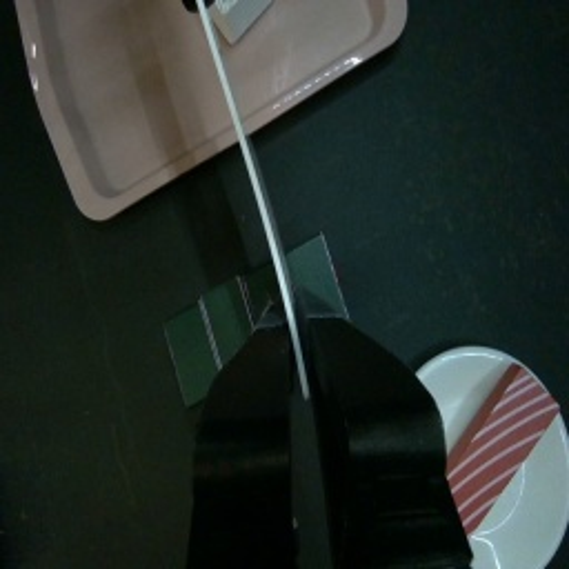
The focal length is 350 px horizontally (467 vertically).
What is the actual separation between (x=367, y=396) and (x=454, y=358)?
6.70 inches

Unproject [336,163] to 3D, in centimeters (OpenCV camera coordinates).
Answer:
(3.6, -6.3, 23.9)

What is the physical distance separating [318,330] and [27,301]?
0.240 meters

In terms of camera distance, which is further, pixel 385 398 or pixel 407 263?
pixel 407 263

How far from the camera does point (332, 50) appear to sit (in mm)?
237

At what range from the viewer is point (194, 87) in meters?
0.243

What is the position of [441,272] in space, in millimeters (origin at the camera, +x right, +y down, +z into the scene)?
(104, -7, 230)

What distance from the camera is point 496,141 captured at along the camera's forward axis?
9.20 inches

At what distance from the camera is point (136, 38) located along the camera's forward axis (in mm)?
249

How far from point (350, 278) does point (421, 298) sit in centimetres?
4.7

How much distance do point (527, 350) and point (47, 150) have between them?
13.78 inches

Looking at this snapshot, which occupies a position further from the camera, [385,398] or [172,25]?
[172,25]

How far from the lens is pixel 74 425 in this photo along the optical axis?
240 millimetres

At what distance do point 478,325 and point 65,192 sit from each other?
11.65 inches

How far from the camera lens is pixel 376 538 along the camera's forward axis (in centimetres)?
6.5

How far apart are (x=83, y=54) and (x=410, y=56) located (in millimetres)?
233

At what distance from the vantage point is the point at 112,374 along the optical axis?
0.240 metres

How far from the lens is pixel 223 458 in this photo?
0.234ft

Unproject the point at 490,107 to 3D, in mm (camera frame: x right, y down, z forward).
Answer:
(141, -91, 236)

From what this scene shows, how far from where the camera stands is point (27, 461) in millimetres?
240
